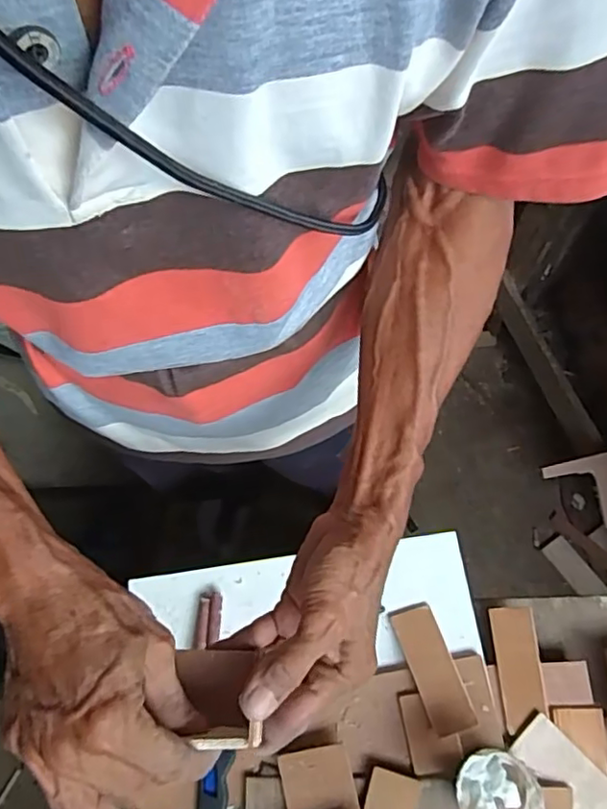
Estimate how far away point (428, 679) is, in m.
0.572
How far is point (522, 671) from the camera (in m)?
0.582
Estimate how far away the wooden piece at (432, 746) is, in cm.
55.6
